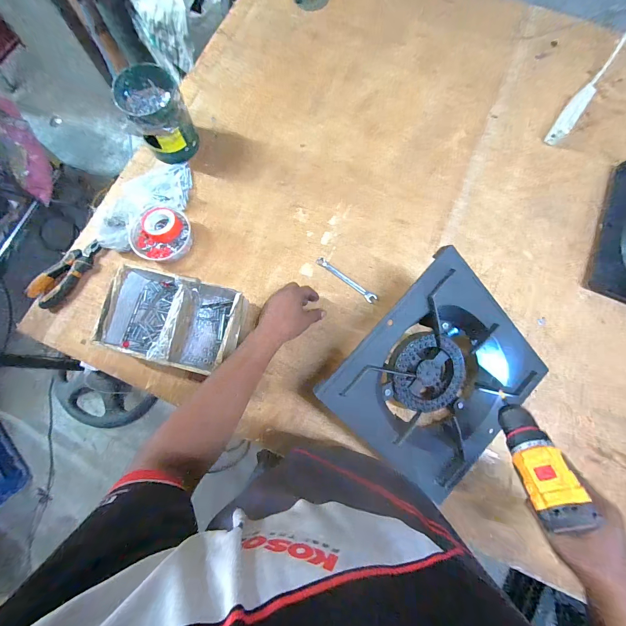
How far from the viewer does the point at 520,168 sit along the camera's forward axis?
644mm

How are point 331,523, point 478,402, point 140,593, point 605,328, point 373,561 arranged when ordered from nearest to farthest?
1. point 140,593
2. point 373,561
3. point 331,523
4. point 478,402
5. point 605,328

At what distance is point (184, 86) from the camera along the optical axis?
685mm

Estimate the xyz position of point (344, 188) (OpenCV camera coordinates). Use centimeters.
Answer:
(6.7, -26.6, 63.7)

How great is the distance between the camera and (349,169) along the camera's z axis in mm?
643

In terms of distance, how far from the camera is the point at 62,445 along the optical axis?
1.259 m

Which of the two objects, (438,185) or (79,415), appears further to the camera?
(79,415)

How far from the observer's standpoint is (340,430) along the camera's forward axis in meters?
0.526

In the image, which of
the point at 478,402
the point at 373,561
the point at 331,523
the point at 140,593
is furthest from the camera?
the point at 478,402

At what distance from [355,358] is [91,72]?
207.8 centimetres

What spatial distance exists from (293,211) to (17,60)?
202.5 centimetres

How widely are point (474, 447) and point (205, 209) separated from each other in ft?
2.214

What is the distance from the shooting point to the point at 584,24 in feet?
2.293

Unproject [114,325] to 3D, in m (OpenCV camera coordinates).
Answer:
(-0.357, 0.023, 0.537)

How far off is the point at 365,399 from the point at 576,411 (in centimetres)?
43.1

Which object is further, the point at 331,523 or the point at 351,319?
the point at 351,319

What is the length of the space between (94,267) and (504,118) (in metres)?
0.930

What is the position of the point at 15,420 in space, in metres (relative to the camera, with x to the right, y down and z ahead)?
(-1.257, 0.454, 1.260)

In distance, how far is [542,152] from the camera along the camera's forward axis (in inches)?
25.70

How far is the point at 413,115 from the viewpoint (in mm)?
662

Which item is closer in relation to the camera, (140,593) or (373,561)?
(140,593)

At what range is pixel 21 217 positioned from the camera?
129.2 centimetres

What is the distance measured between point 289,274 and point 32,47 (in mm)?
1960
